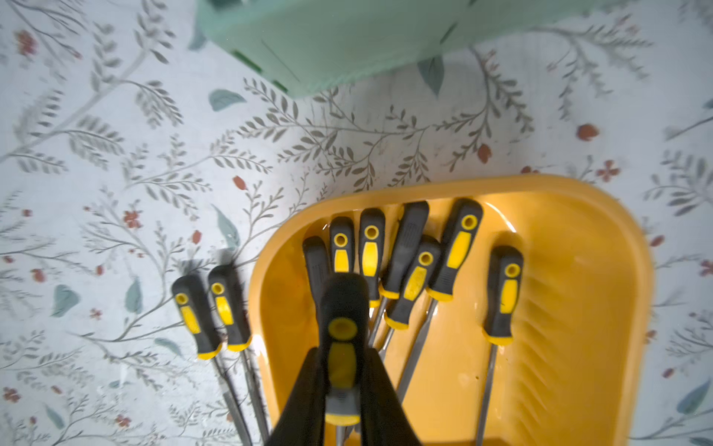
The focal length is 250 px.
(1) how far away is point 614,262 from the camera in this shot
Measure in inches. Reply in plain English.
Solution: Depth: 4.2 in.
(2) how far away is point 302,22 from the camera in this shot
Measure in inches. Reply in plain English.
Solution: Depth: 2.9 in.
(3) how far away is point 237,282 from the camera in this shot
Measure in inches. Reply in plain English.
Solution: Depth: 7.1 in.
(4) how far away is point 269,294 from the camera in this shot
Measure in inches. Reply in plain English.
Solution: Depth: 4.7 in.
